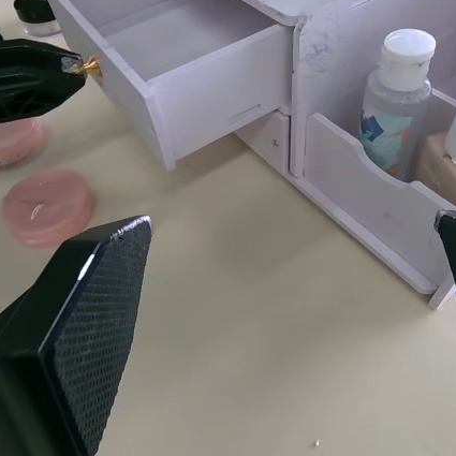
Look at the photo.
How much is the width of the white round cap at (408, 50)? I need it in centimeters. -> 2.2 cm.
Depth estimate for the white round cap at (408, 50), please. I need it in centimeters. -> 19.0 cm.
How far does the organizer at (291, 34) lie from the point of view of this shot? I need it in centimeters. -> 20.7 cm.
